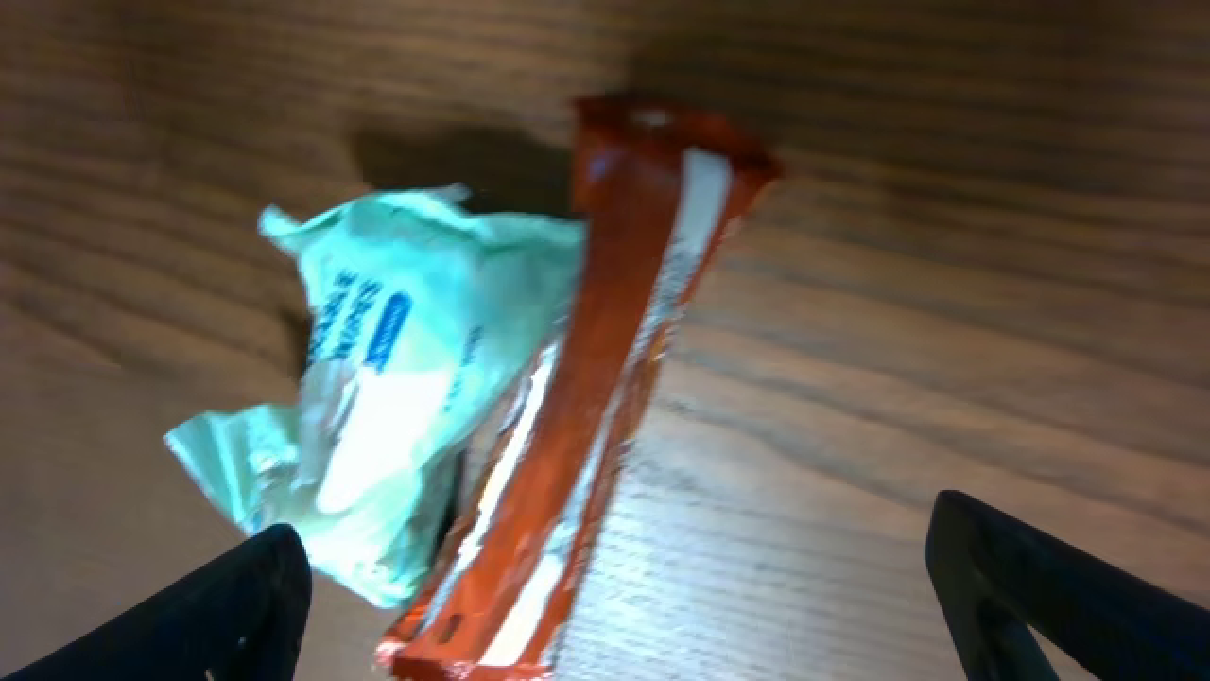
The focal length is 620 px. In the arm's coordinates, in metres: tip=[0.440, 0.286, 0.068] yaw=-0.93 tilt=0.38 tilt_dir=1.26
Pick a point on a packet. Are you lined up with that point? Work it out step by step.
Packet: at (439, 282)
Spot straight below the gripper: (662, 432)
Error right in the picture ≈ -0.043 m
Error up in the picture ≈ 0.041 m
Picture right, in the arm's axes = (cos(yaw), sin(yaw)) = (cos(-0.93), sin(-0.93)) = (0.598, -0.802)
Picture up, in the arm's axes = (-sin(yaw), cos(yaw)) = (0.802, 0.598)
Move = error right × picture right + error up × picture up = -0.043 × (0.598, -0.802) + 0.041 × (0.802, 0.598) = (0.007, 0.059) m
New position = tip + move = (0.440, 0.286) + (0.007, 0.059) = (0.447, 0.345) m
Length of the move = √(0.007² + 0.059²) = 0.059 m
Lined up (within 0.02 m)? 0.059 ≥ 0.02, so no
